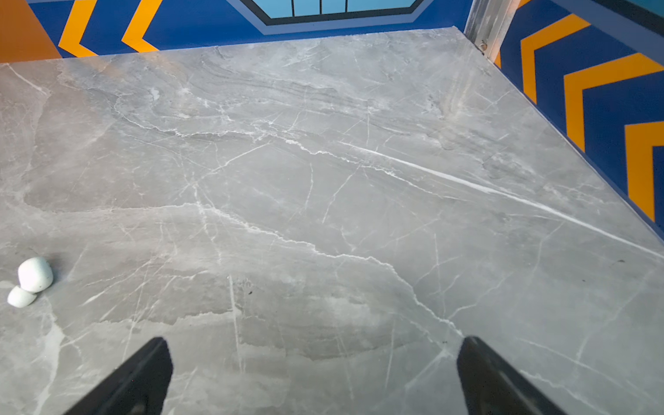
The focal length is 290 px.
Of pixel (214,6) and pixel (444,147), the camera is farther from pixel (214,6).
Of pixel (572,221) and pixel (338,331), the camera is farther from pixel (572,221).
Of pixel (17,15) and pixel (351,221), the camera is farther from pixel (17,15).
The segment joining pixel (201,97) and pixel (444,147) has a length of 246 mm.
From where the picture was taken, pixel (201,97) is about 296 mm away.
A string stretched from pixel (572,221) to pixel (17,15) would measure 614 mm.
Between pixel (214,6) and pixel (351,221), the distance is 335 mm.
